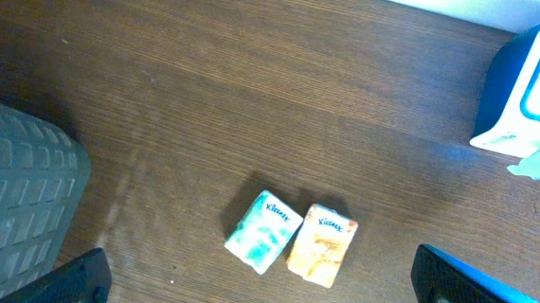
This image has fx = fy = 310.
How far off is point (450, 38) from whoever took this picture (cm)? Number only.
37.0
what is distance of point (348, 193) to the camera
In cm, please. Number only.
35.7
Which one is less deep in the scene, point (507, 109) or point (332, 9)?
point (507, 109)
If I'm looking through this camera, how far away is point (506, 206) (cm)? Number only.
35.1
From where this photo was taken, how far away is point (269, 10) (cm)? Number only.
38.0
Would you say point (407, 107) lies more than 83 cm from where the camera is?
No
